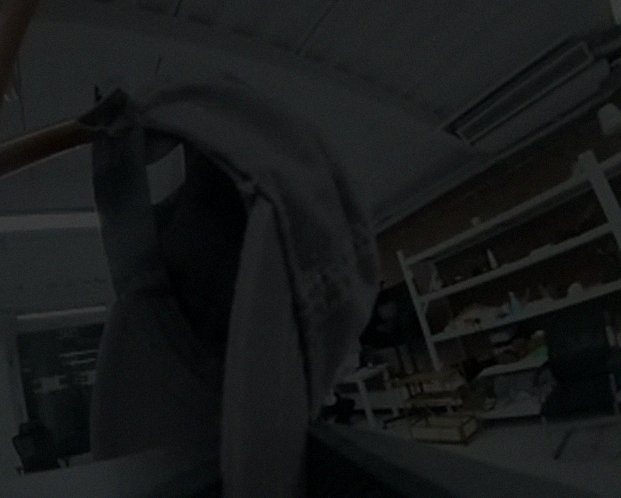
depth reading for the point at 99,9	1.0 m.
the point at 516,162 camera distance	2.8 m.
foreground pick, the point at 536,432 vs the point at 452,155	The point at 536,432.
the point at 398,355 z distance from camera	3.8 m.
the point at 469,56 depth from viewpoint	2.0 m.
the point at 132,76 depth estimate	1.5 m.
